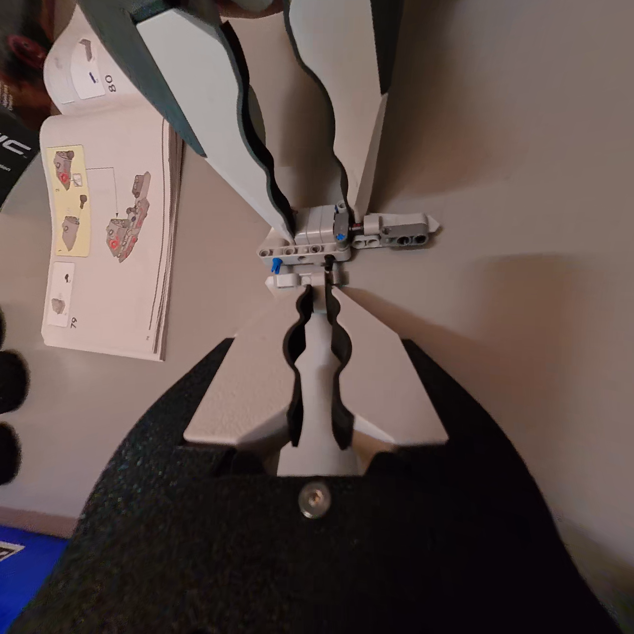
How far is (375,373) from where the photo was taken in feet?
0.27

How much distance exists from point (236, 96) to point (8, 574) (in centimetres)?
31.6

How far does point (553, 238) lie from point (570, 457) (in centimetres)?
10.6

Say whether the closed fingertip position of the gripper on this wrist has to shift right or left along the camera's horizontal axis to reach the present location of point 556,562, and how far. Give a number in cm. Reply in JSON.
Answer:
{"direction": "right", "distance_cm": 4.1}

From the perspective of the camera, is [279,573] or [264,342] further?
[264,342]

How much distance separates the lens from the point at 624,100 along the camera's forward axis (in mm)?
127

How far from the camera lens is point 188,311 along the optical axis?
0.626 feet

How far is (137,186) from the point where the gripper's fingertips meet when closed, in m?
0.17

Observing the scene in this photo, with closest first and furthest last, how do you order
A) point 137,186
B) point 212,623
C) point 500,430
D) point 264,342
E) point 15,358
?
1. point 212,623
2. point 500,430
3. point 264,342
4. point 137,186
5. point 15,358

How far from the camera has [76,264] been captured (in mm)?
221

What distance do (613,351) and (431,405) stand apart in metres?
0.12

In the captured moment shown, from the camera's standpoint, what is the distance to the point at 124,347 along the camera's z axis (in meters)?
0.20

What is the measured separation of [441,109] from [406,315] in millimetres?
117

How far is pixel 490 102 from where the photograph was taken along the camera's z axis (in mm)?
143

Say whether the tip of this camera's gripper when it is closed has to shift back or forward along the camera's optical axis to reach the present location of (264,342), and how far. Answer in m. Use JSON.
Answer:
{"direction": "back", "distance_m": 0.058}

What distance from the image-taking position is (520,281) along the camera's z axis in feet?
0.45

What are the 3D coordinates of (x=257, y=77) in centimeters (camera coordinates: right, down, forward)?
(-4.1, -16.5, 18.3)

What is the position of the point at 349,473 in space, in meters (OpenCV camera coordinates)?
(0.019, 0.091, 0.155)

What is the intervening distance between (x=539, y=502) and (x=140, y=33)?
165 millimetres

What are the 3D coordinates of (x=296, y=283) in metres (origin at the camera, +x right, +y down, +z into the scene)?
(-0.012, -0.020, 0.158)

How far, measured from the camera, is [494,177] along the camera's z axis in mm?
141

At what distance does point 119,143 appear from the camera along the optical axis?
0.653 feet

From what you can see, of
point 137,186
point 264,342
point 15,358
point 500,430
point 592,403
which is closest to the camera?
point 500,430

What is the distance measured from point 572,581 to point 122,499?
0.08m

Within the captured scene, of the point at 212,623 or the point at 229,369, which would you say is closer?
the point at 212,623

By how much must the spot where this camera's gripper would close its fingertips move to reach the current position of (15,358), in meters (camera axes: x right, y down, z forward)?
(-0.266, 0.051, 0.081)

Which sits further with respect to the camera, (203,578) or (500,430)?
(500,430)
